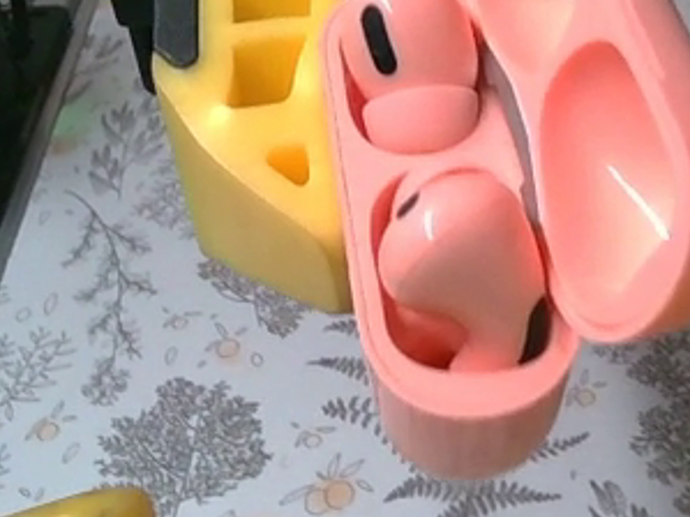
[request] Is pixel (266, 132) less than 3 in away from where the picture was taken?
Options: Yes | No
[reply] No
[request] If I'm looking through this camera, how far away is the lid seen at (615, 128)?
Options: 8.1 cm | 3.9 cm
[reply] 8.1 cm
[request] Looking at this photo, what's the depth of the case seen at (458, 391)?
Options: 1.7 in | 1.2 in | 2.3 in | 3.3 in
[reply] 3.3 in
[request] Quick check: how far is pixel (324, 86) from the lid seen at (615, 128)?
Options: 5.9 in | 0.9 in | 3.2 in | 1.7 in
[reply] 1.7 in
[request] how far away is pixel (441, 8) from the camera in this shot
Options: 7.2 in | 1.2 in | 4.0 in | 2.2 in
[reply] 4.0 in
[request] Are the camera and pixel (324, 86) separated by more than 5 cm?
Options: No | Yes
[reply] Yes
